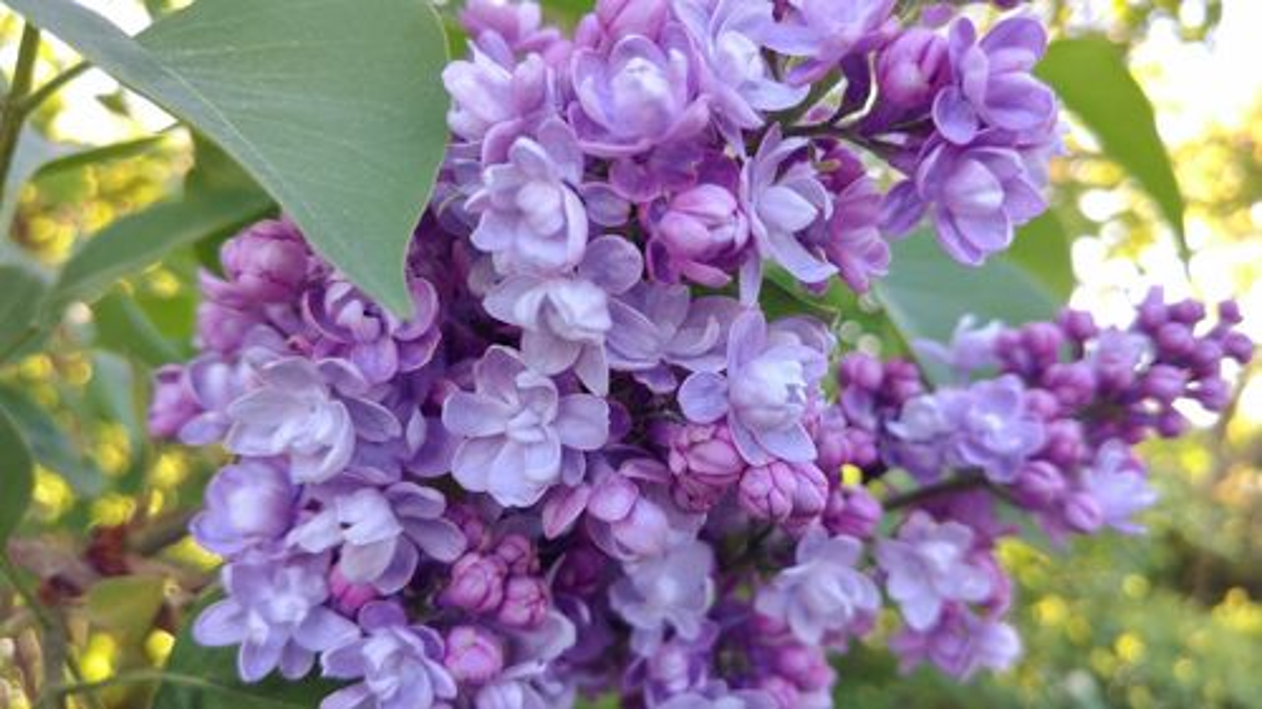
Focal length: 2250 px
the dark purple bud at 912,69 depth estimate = 10.7 inches
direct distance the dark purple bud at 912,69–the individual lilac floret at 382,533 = 3.4 inches
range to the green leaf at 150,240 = 13.3 inches
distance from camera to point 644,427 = 11.2 inches
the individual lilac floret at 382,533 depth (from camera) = 11.0 inches
